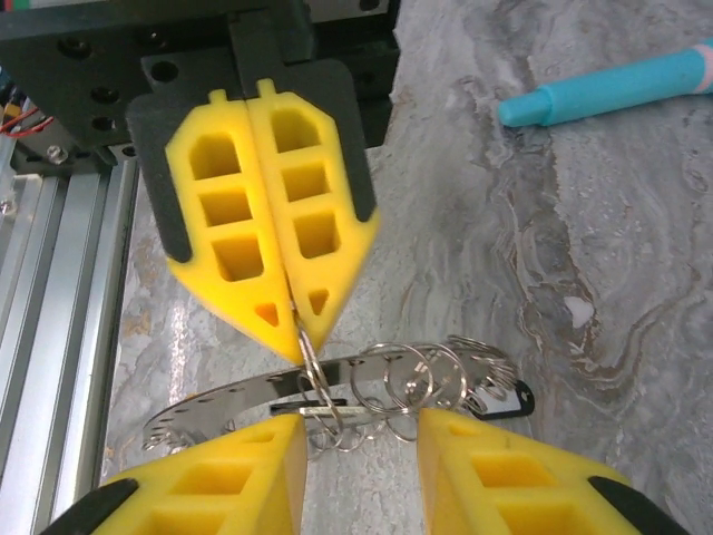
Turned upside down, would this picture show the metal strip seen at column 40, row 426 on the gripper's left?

no

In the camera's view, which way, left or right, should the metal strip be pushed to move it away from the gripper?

left

